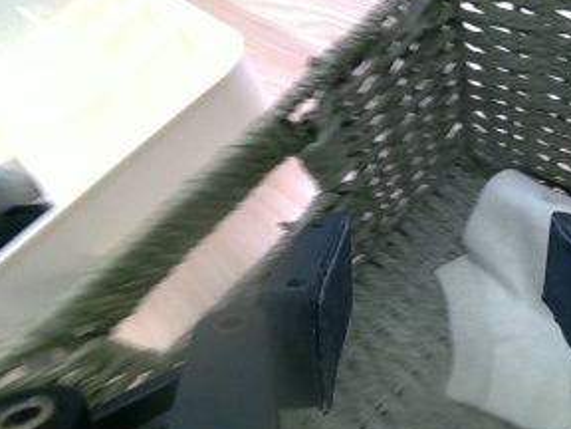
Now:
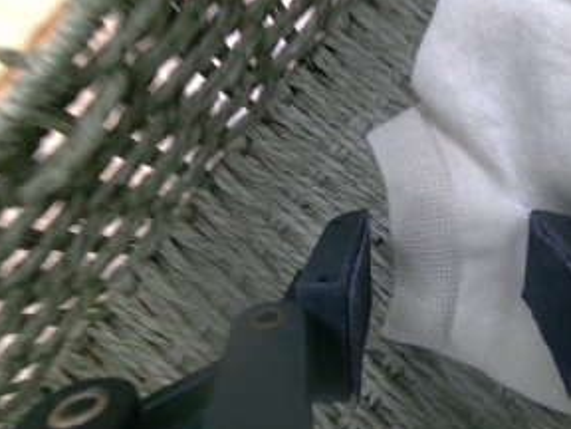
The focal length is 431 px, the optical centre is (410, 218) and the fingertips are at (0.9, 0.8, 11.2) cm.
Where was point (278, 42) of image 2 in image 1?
[384, 216]
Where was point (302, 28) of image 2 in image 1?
[398, 208]
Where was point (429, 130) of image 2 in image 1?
[473, 267]
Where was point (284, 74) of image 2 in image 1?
[385, 234]
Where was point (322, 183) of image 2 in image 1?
[404, 301]
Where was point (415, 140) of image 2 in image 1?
[465, 273]
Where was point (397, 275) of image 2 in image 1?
[454, 358]
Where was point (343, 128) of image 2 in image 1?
[419, 267]
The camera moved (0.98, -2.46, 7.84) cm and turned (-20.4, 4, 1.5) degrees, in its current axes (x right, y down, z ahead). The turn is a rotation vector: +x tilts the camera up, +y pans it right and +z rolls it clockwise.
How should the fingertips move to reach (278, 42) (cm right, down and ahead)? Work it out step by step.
Same point in image 1: (384, 216)
Lens distortion: small
Without the rotation = (384, 216) rotated by (20.4, -4, -1.5) degrees = (348, 56)
Disparity in x = 348 - 278 = 70 px
Pixels from centre = 348 - 410 = -62 px
Depth = (focal length × move right - pixels from centre × move ahead) / disparity = (431 × 0.98 - (-62) × 7.84) / 70 = (422.38 - (-486.08)) / 70 = 908.46 / 70 = 13.0 cm
Right of the camera = (x - centre x) × depth / focal length = (278 - 410) × 13.0 / 431 = -4.0 cm
Down from the camera = (y - centre y) × depth / focal length = (42 - 218) × 13.0 / 431 = -5.3 cm
Offset = (right, down, depth) - fingertips = (-4.0, -5.3, 13.0) - (0.9, 0.8, 11.2) = (-4.9, -6.1, 1.8) cm
Would closing now pinch that exact spot? no
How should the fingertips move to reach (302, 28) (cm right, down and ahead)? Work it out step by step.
Same point in image 1: (398, 208)
Lens distortion: small
Without the rotation = (398, 208) rotated by (20.4, -4, -1.5) degrees = (363, 47)
Disparity in x = 363 - 302 = 61 px
Pixels from centre = 363 - 410 = -47 px
Depth = (focal length × move right - pixels from centre × move ahead) / disparity = (431 × 0.98 - (-47) × 7.84) / 61 = (422.38 - (-368.48)) / 61 = 790.86 / 61 = 13.0 cm
Right of the camera = (x - centre x) × depth / focal length = (302 - 410) × 13.0 / 431 = -3.3 cm
Down from the camera = (y - centre y) × depth / focal length = (28 - 218) × 13.0 / 431 = -5.7 cm
Offset = (right, down, depth) - fingertips = (-3.3, -5.7, 13.0) - (0.9, 0.8, 11.2) = (-4.2, -6.5, 1.8) cm
Would closing now pinch that exact spot? no
